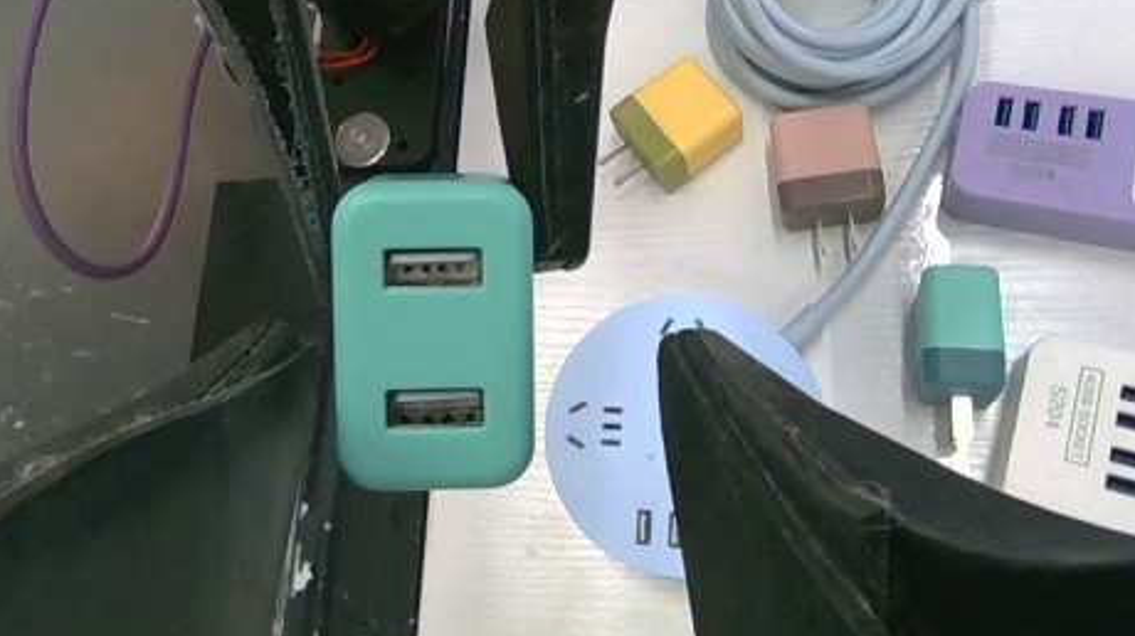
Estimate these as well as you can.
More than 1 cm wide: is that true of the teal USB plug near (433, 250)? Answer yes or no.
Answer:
Yes
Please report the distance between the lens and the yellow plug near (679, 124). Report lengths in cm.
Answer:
42 cm
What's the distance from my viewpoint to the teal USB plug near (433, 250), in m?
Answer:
0.13 m
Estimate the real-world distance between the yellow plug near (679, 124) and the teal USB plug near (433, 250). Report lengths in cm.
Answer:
31 cm
